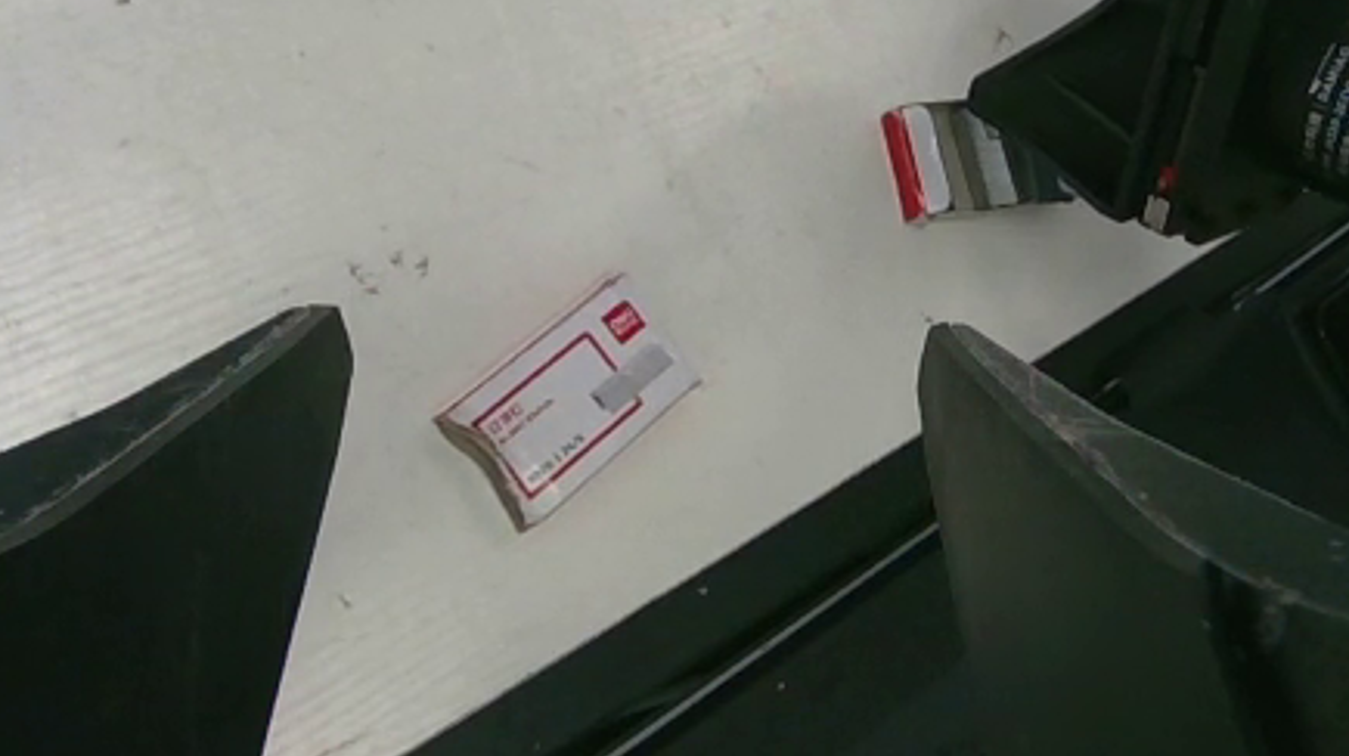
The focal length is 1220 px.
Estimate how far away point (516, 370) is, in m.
0.337
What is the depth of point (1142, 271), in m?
0.444
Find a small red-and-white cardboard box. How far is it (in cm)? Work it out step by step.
Pixel: (575, 395)
Edges: (489, 468), (660, 330)
Span in pixels = sqrt((660 - 489)^2 + (468 - 330)^2) = 220 px
True span: about 6.2 cm
Distance from the camera = focal length * true span / span in pixels = 1220 * 6.2 / 220 = 34.4 cm
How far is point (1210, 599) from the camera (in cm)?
6.9
